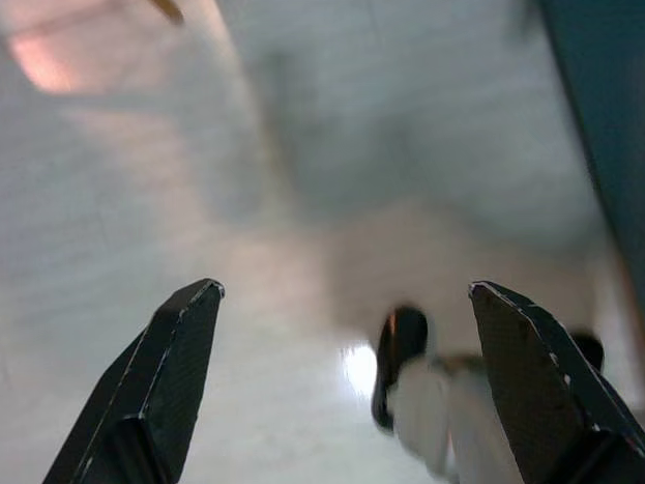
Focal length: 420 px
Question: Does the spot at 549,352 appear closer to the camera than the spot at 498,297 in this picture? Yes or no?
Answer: Yes

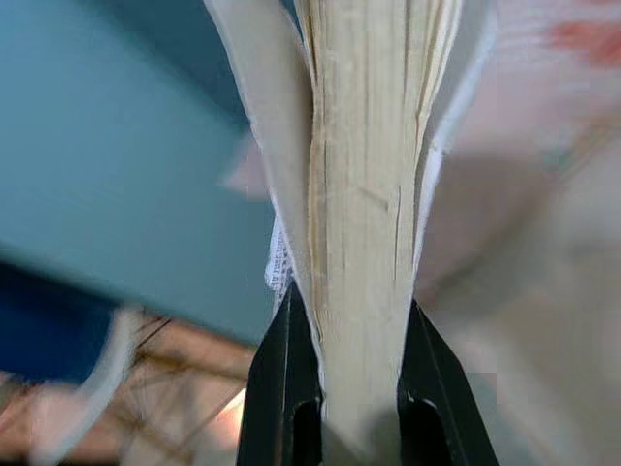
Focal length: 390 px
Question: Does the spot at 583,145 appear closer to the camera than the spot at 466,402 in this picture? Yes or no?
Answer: No

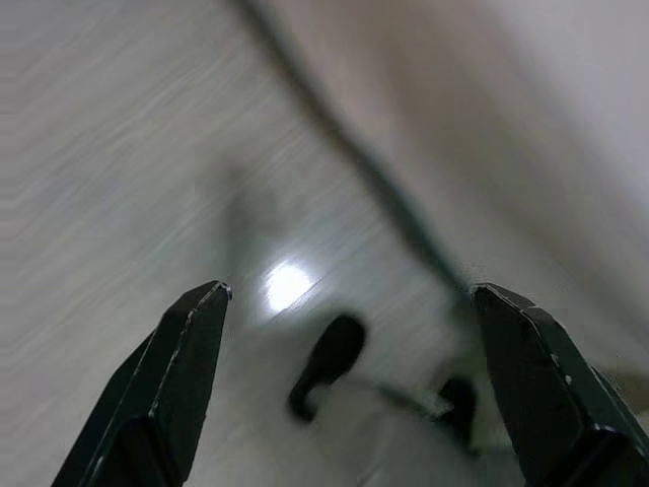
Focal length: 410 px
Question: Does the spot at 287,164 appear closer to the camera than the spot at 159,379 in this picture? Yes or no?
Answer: No

